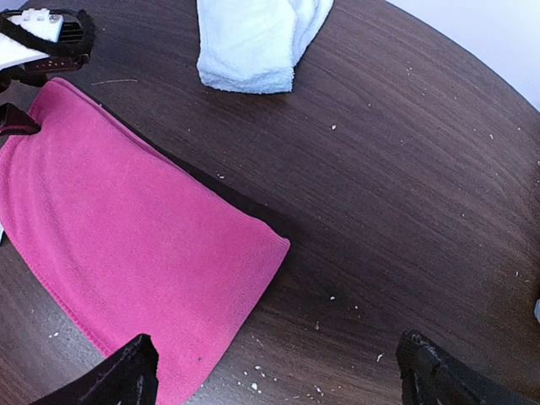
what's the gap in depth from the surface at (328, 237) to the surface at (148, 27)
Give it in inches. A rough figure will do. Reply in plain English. 2 inches.
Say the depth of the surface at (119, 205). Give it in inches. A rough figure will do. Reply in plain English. Roughly 8 inches.
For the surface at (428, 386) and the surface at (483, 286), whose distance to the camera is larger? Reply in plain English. The surface at (483, 286) is deeper.
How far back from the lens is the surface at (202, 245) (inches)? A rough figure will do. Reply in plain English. Somewhere near 8 inches.
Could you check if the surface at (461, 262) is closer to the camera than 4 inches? Nope.
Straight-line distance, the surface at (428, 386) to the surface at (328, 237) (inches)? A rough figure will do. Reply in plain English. It's about 6 inches.
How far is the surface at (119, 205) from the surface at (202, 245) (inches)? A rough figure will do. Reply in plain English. I get 3 inches.
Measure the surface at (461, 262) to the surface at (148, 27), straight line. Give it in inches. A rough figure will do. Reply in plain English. 17 inches or so.
